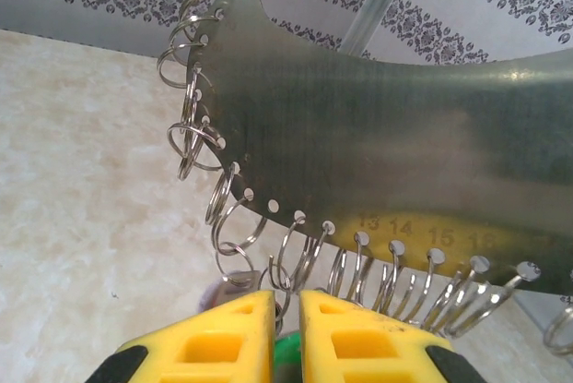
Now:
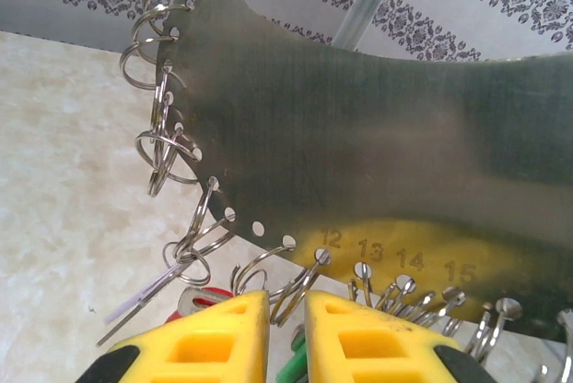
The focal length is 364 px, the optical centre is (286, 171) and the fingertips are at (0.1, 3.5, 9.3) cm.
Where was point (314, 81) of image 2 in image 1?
[324, 81]
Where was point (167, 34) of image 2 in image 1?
[197, 40]
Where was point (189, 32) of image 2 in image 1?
[217, 39]
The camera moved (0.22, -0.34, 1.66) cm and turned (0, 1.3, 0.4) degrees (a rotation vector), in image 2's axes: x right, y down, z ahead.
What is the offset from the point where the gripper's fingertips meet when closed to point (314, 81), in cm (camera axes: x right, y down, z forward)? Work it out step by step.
In image 1: (324, 81)
Lens distortion: small
Without the rotation = (324, 81) rotated by (0, -1.3, -0.4) degrees = (315, 81)
Shift in x = 315 - 314 = 1 px, too small to triangulate
Depth by eye ≈ 9.1 cm
Right of the camera = (x - centre x) × depth / focal length = (314 - 286) × 9.1 / 364 = 0.7 cm
Down from the camera = (y - centre y) × depth / focal length = (81 - 171) × 9.1 / 364 = -2.2 cm
From the fingertips = (right, down, depth) - fingertips = (0.7, -2.2, 9.1) - (0.1, 3.5, 9.3) = (0.6, -5.7, -0.2) cm
Between the fingers? no
